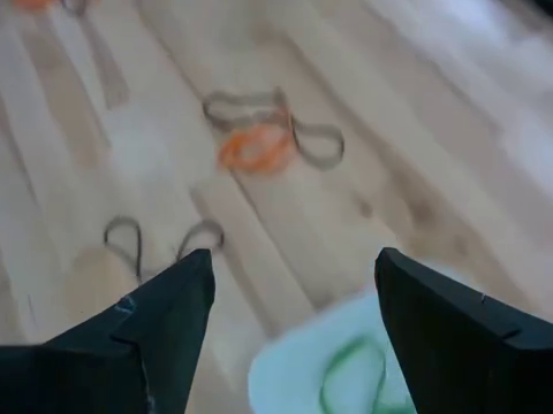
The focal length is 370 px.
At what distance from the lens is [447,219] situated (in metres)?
0.321

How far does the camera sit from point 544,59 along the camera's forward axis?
37.2cm

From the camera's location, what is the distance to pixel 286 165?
350 millimetres

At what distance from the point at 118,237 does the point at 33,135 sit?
0.525ft

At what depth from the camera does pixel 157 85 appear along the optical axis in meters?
0.396

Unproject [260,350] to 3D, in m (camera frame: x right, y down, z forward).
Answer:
(-0.012, 0.112, 0.294)

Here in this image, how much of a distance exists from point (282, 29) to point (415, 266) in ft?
1.256

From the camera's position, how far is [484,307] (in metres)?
0.072

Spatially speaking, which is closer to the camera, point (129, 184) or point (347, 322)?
point (347, 322)

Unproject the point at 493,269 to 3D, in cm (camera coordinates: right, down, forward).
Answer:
(17.4, 5.0, 30.3)

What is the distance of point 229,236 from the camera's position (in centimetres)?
32.9

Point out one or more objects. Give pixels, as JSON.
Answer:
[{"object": "green band", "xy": [355, 368]}]

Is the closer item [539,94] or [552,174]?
[552,174]

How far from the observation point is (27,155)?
376 millimetres

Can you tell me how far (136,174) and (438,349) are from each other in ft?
1.094

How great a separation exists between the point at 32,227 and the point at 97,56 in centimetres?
20.5

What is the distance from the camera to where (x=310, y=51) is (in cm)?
39.7

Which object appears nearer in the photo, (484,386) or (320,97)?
(484,386)
